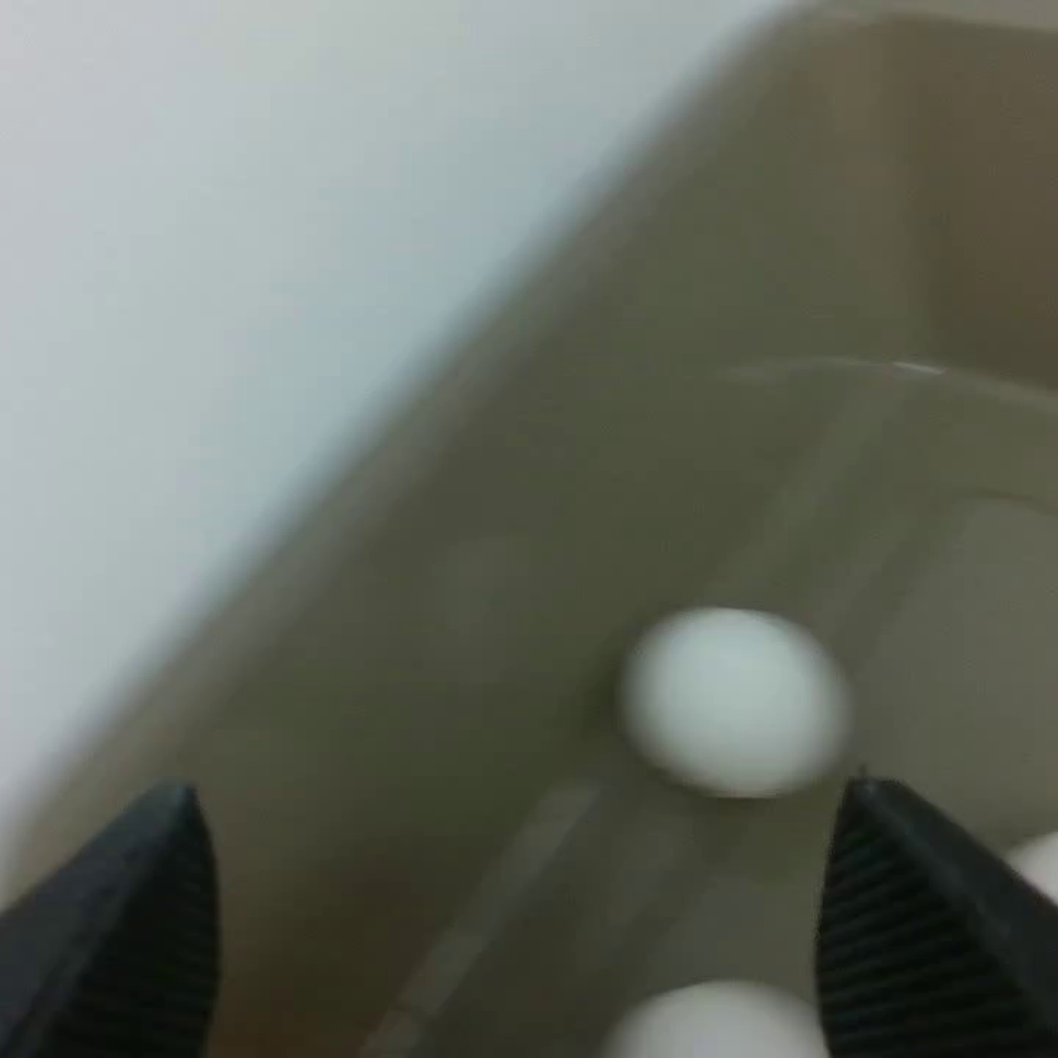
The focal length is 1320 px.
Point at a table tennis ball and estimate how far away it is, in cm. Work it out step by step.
Location: (733, 688)
Edge pixels: (736, 610), (736, 797)
Apparent size = 797 - 610 = 187 px
Actual size ≈ 4.0 cm
Distance from the camera = focal length * actual size / apparent size = 1320 * 4.0 / 187 = 28.2 cm
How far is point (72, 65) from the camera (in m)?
0.203
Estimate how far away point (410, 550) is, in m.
0.259
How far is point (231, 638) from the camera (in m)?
0.230
